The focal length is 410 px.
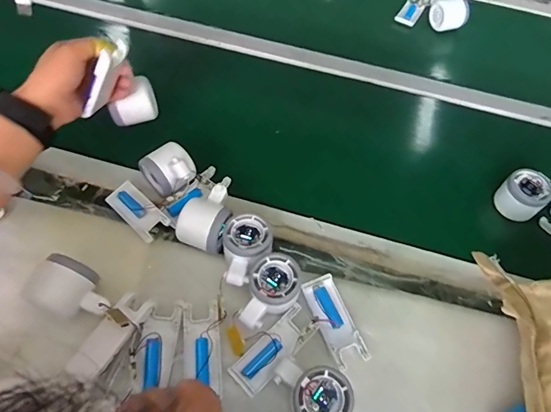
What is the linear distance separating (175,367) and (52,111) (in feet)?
0.989

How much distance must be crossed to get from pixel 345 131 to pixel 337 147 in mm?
37

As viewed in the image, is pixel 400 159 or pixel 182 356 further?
pixel 400 159

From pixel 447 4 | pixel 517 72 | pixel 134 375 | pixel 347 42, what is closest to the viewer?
pixel 134 375

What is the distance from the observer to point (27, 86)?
426 millimetres

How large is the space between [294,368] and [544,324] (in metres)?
0.250

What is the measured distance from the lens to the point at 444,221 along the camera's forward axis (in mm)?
789

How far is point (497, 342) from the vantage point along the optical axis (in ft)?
1.499

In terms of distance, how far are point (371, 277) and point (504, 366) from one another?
17.1 centimetres

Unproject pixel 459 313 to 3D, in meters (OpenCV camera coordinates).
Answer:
(0.218, 0.127, 0.479)

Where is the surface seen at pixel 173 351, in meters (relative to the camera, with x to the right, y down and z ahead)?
(-0.111, 0.159, 0.458)

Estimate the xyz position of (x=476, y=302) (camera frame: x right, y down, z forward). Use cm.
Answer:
(24.6, 11.8, 49.3)

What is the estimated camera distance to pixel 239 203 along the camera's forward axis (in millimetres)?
557

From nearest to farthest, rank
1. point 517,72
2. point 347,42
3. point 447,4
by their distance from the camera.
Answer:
point 447,4, point 347,42, point 517,72

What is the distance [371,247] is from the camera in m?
0.537

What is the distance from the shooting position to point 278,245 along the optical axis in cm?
52.3

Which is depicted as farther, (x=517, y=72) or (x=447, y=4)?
(x=517, y=72)

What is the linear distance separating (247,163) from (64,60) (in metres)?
0.483

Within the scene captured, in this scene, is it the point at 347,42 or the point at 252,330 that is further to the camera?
the point at 347,42

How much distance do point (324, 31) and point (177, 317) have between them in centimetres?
66.8

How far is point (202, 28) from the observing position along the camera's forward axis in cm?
75.9

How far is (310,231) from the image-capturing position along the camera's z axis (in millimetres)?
541

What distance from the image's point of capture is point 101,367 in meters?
0.430
